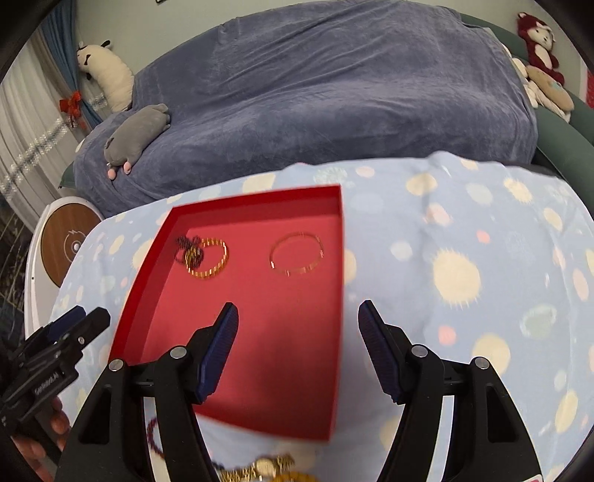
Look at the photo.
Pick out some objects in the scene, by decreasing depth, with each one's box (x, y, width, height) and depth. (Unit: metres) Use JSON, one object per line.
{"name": "gray plush toy", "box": [104, 103, 66, 77], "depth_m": 0.774}
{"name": "thin gold bangle", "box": [184, 238, 45, 41], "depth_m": 0.295}
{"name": "red box", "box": [110, 186, 233, 254], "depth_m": 0.180}

